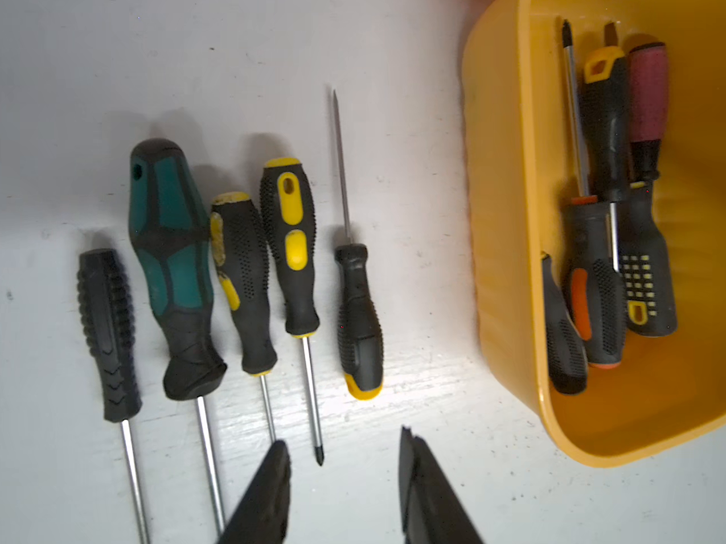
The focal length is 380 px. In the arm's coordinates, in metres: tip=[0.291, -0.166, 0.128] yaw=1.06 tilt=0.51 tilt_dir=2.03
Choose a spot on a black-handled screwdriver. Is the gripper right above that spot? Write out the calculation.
Black-handled screwdriver: pixel (103, 283)
Going straight down, the gripper lands at: (281, 328)
Offset right in the image ≈ -0.078 m
Offset up in the image ≈ 0.029 m
Image right, in the arm's axes = (cos(yaw), sin(yaw)) = (cos(1.06), sin(1.06)) = (0.489, 0.872)
Image up, in the arm's axes = (-sin(yaw), cos(yaw)) = (-0.872, 0.489)
Move = offset right * image right + offset up * image up = -0.078 * (0.489, 0.872) + 0.029 * (-0.872, 0.489) = (-0.063, -0.054) m
New position = tip + move = (0.291, -0.166) + (-0.063, -0.054) = (0.228, -0.220) m
Length of the move = sqrt((-0.063)^2 + (-0.054)^2) = 0.083 m
Lined up (within 0.02 m)? 0.083 >= 0.02, so no
